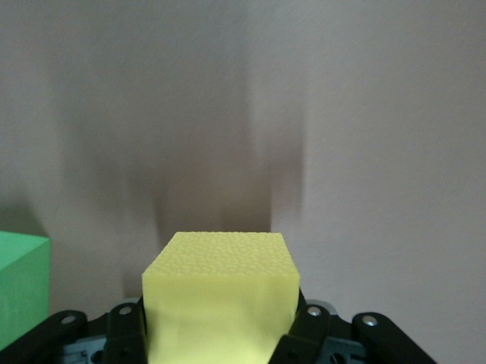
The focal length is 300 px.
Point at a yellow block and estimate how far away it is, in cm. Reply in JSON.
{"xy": [222, 290], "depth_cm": 11.1}
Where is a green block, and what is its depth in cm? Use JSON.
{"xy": [24, 253], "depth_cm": 16.6}
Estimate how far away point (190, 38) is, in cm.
16.5
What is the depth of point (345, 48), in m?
0.170
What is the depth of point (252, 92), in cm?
17.3
